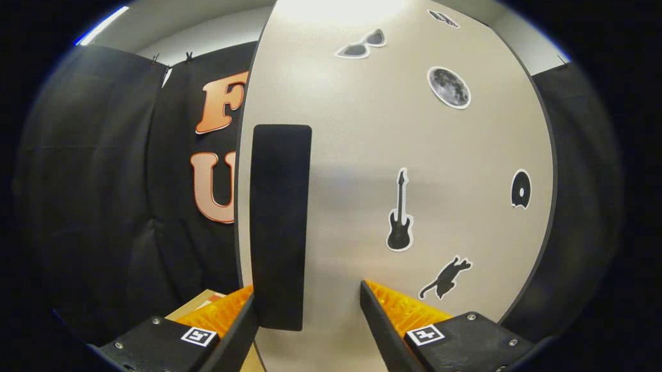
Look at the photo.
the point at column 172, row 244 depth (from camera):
692 mm.
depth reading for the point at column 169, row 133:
727 mm.
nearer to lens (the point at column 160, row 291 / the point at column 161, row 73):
The point at column 160, row 291.
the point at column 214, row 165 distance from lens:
700 mm.
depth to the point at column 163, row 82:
756 mm.
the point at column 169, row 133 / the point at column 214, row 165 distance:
360 mm.
